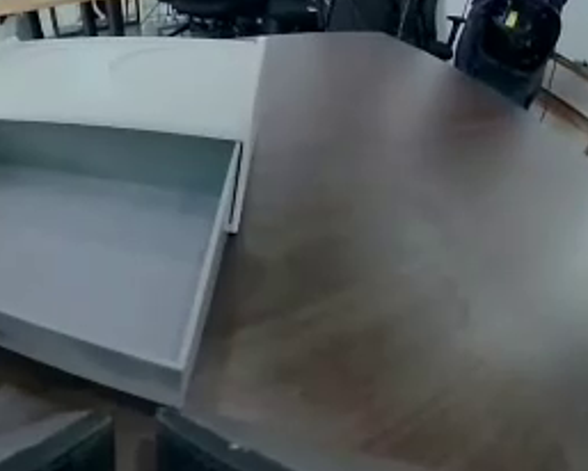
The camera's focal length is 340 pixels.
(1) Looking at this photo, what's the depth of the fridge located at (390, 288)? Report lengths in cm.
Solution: not in view
